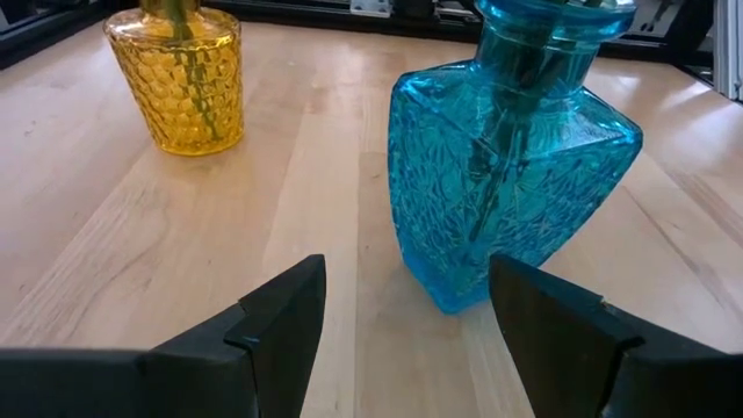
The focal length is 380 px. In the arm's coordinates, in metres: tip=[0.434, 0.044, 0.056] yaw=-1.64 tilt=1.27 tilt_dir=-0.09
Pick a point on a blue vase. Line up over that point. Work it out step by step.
Blue vase: at (510, 174)
Where the gripper would land: (387, 386)
Offset right in the picture ~ 0.024 m
Offset up in the picture ~ 0.011 m
Picture right, in the arm's axes = (cos(yaw), sin(yaw)) = (cos(-1.64), sin(-1.64)) = (-0.069, -0.998)
Picture up, in the arm's axes = (-sin(yaw), cos(yaw)) = (0.998, -0.069)
Move = offset right * picture right + offset up * picture up = 0.024 * (-0.069, -0.998) + 0.011 * (0.998, -0.069) = (0.009, -0.025) m
Goal = tip + move = (0.434, 0.044) + (0.009, -0.025) = (0.443, 0.019) m
Distance to move = sqrt(0.009**2 + (-0.025)**2) = 0.027 m
Already lined up (within 0.02 m)? 0.027 >= 0.02, so no
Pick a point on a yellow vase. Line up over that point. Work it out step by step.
Yellow vase: at (180, 76)
Where the gripper would land: (387, 386)
Offset right in the picture ~ -0.124 m
Offset up in the picture ~ 0.144 m
Picture right, in the arm's axes = (cos(yaw), sin(yaw)) = (cos(-1.64), sin(-1.64)) = (-0.069, -0.998)
Picture up, in the arm's axes = (-sin(yaw), cos(yaw)) = (0.998, -0.069)
Move = offset right * picture right + offset up * picture up = -0.124 * (-0.069, -0.998) + 0.144 * (0.998, -0.069) = (0.152, 0.114) m
Goal = tip + move = (0.434, 0.044) + (0.152, 0.114) = (0.586, 0.158) m
Distance to move = sqrt(0.152**2 + 0.114**2) = 0.190 m
Already lined up (within 0.02 m)? 0.190 >= 0.02, so no
